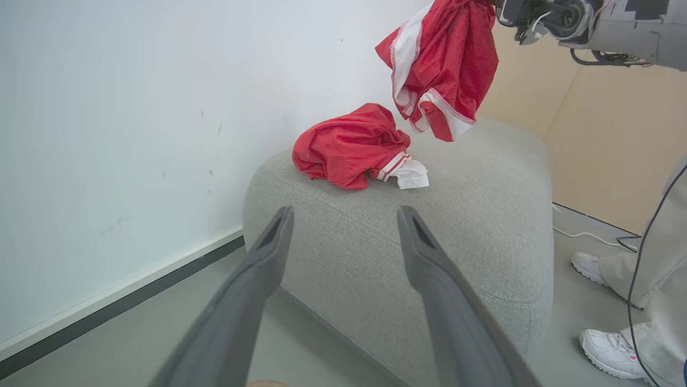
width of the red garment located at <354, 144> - 0.121 m
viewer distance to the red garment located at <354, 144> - 0.411 m
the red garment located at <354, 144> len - 0.183 m
